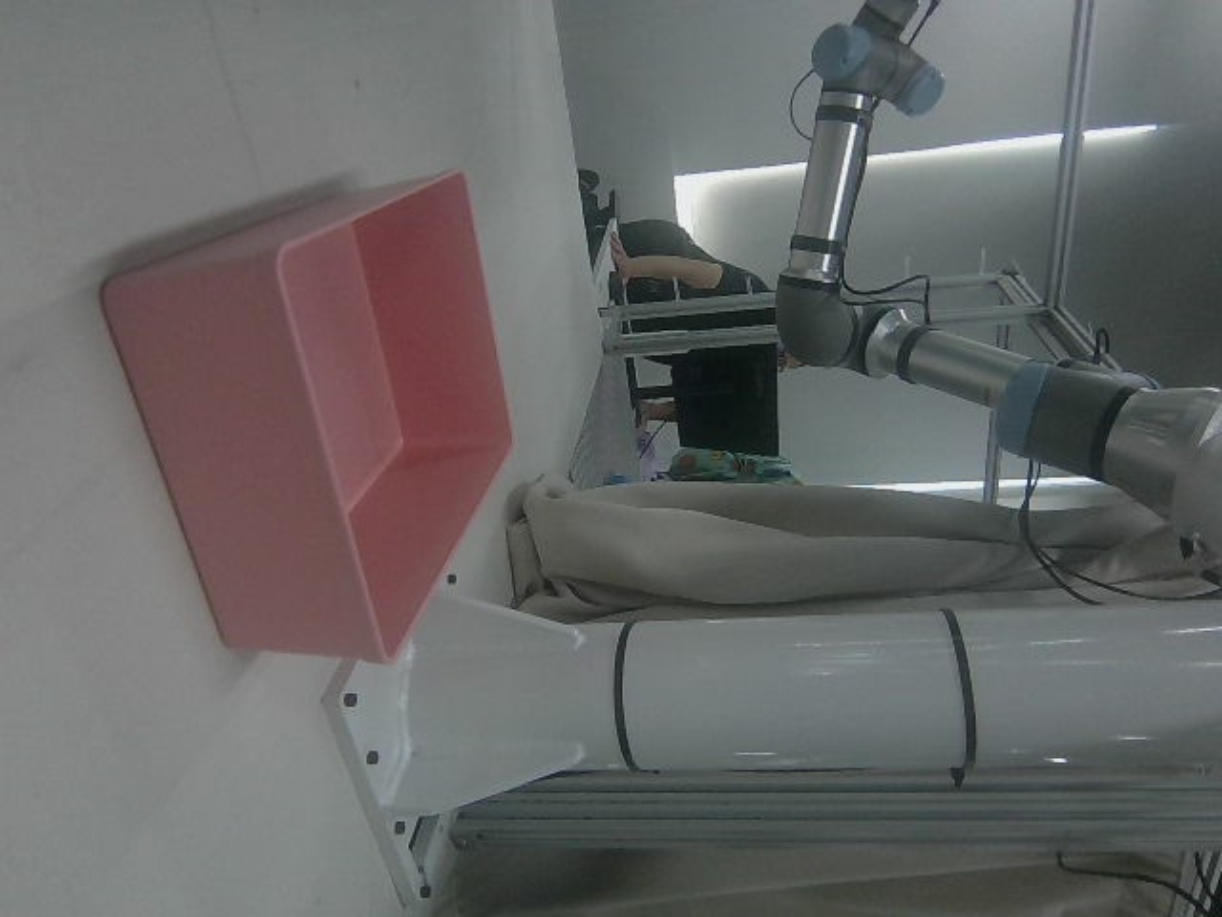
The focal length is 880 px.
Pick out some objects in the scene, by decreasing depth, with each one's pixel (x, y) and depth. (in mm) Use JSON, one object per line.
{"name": "aluminum frame", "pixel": [1009, 300], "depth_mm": 1896}
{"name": "beige fabric curtain", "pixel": [652, 551], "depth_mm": 1059}
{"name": "aluminum frame", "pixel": [1045, 812], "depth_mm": 771}
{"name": "pink plastic bin", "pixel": [317, 390], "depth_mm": 643}

